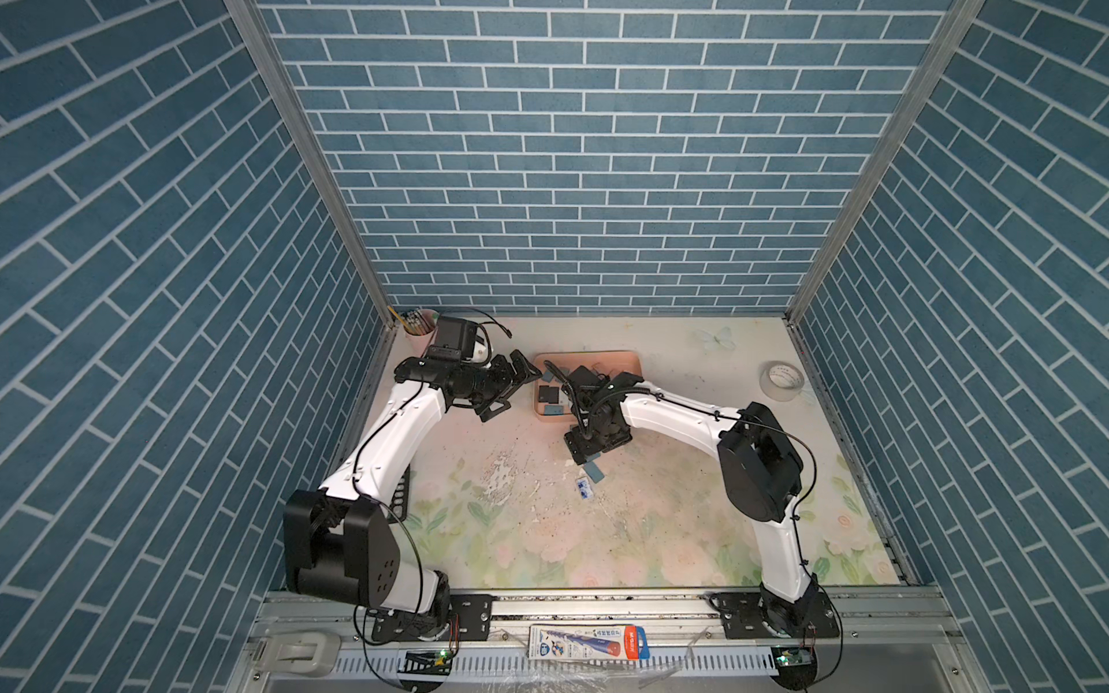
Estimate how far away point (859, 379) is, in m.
1.000
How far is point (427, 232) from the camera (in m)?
1.065
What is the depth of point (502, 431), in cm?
100.0
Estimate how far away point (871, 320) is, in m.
0.953
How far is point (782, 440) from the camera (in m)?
0.552
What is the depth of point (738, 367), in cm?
112.9
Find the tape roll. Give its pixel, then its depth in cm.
(781, 380), 110.1 cm
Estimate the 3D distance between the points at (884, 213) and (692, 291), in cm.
46.3
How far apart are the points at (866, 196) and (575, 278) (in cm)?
71.0
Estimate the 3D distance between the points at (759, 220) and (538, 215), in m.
0.541
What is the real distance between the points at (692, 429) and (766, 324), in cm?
78.5
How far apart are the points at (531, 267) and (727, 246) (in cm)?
51.4
